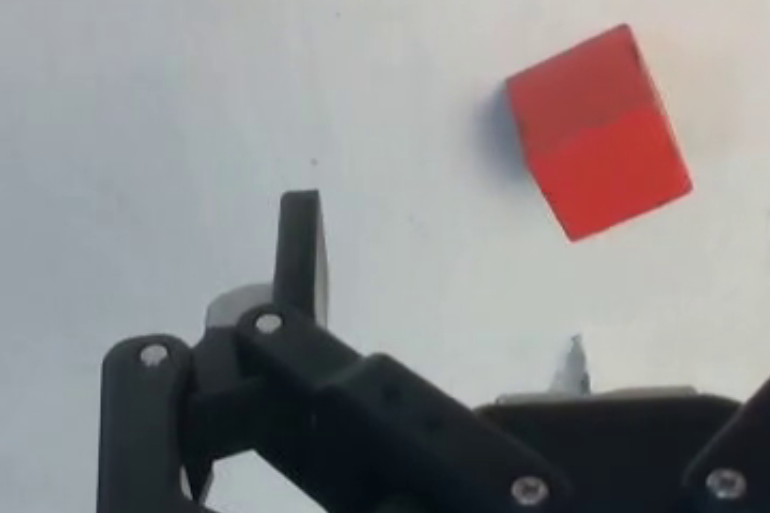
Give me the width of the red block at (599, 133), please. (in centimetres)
5.1 cm
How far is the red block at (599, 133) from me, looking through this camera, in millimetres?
460 mm
